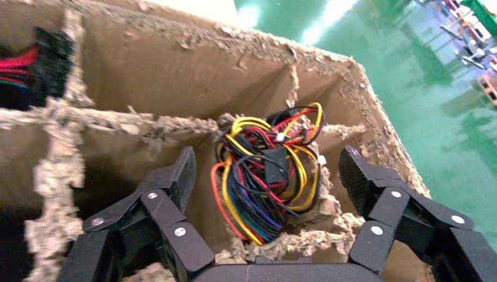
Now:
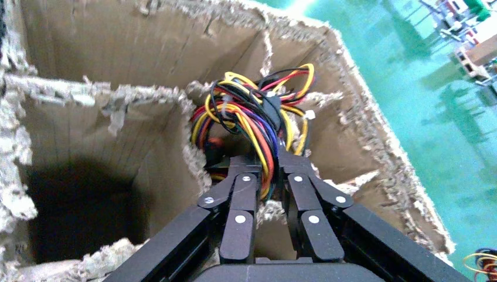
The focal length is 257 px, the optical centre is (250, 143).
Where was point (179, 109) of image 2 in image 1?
[211, 139]
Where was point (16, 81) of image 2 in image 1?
[77, 113]
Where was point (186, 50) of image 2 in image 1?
[217, 80]
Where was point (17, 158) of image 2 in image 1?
[72, 181]
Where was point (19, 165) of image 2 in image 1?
[72, 188]
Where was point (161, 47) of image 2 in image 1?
[195, 76]
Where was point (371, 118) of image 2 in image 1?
[393, 153]
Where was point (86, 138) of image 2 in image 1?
[124, 161]
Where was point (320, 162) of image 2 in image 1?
[340, 192]
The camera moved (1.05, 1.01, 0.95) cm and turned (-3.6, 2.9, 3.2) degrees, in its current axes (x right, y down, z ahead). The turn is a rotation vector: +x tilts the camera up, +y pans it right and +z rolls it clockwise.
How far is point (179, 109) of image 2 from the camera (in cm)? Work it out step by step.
Same point in image 1: (211, 139)
Lens distortion: small
Without the rotation = (211, 139) rotated by (3.6, -2.9, -3.2) degrees = (197, 125)
Parallax in x = 197 - 179 = 18 px
Pixels from centre = 197 - 250 = -53 px
Depth = (focal length * move right - pixels from centre * move ahead) / parallax = (257 * 1.05 - (-53) * 0.95) / 18 = (269.85 - (-50.35)) / 18 = 320.2 / 18 = 17.8 cm
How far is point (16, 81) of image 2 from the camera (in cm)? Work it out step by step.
Same point in image 1: (77, 113)
Lens distortion: small
Without the rotation = (77, 113) rotated by (3.6, -2.9, -3.2) degrees = (54, 106)
Parallax in x = 54 - 16 = 38 px
Pixels from centre = 54 - 250 = -196 px
Depth = (focal length * move right - pixels from centre * move ahead) / parallax = (257 * 1.05 - (-196) * 0.95) / 38 = (269.85 - (-186.2)) / 38 = 456.05 / 38 = 12.0 cm
